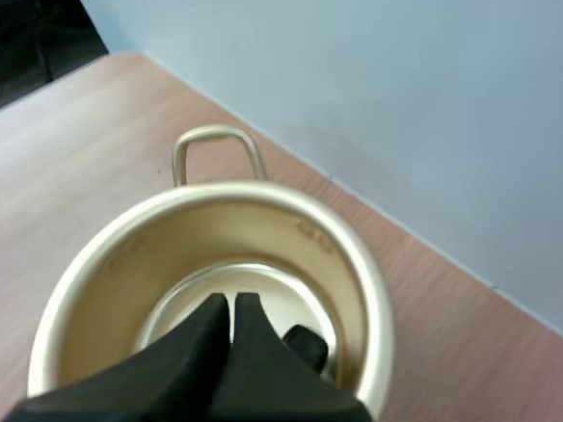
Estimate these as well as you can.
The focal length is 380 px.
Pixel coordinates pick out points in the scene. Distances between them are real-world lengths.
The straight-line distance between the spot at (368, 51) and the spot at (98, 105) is 319 mm.
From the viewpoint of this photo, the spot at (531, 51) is 137 mm away.
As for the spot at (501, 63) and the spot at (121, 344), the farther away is the spot at (121, 344).
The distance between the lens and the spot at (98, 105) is 398 mm.
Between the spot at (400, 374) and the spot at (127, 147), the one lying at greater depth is the spot at (127, 147).
